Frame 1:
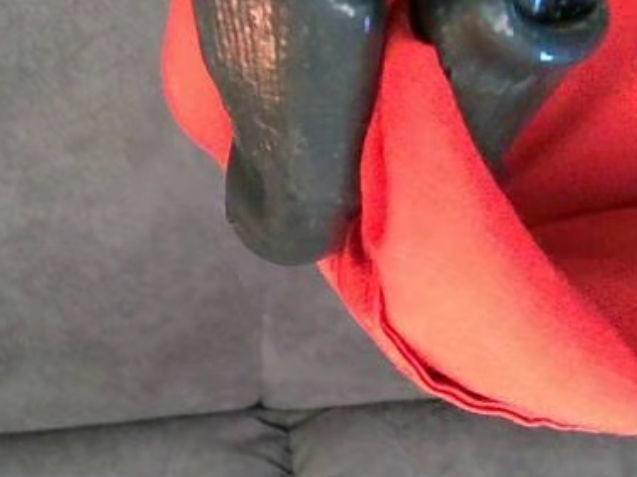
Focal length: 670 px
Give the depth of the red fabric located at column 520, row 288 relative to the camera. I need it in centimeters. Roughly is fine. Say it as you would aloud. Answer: six centimetres
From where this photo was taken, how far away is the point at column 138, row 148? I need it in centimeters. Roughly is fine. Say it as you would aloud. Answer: forty-three centimetres
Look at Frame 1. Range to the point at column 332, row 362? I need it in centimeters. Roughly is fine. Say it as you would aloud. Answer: sixty-three centimetres
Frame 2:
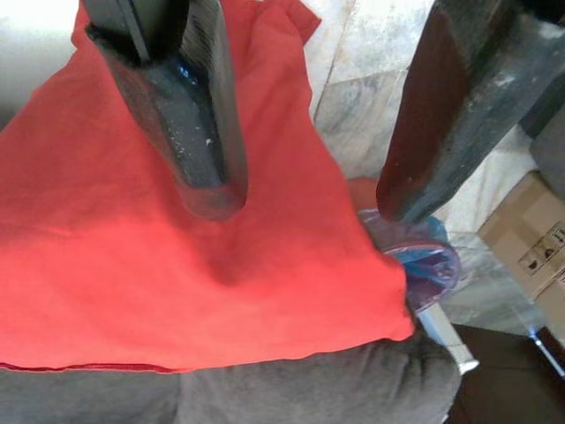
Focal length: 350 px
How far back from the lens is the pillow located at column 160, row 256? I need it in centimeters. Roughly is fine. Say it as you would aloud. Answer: twenty-one centimetres
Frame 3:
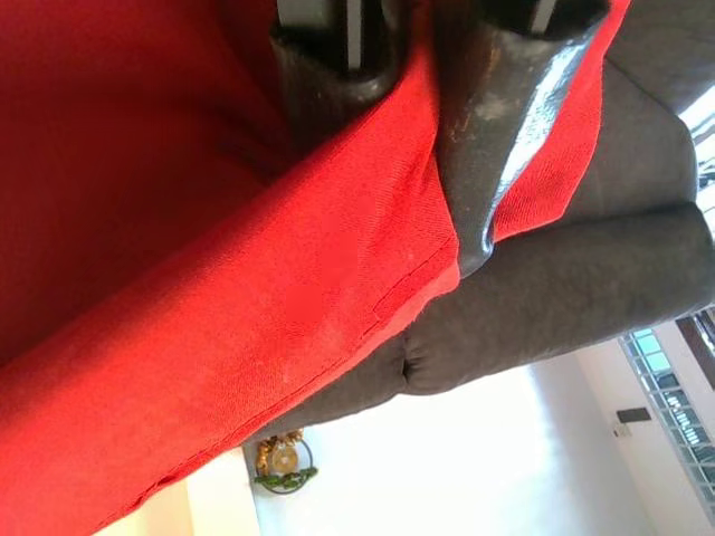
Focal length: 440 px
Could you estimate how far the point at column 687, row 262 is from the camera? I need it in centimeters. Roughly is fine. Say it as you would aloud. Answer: eighty centimetres
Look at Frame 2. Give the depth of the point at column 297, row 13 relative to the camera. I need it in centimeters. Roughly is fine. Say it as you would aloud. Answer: fifty-three centimetres
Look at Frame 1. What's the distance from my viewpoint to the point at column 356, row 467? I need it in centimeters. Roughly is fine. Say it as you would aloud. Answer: sixty-nine centimetres
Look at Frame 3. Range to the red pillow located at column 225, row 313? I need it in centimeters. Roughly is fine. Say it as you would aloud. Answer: six centimetres
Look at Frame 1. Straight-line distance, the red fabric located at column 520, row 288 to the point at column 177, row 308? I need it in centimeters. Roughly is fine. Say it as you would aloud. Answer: fifty centimetres
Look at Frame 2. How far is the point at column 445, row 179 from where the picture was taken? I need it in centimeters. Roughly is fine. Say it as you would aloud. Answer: seven centimetres
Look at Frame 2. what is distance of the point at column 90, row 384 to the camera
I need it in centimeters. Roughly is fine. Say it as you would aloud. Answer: thirty-nine centimetres
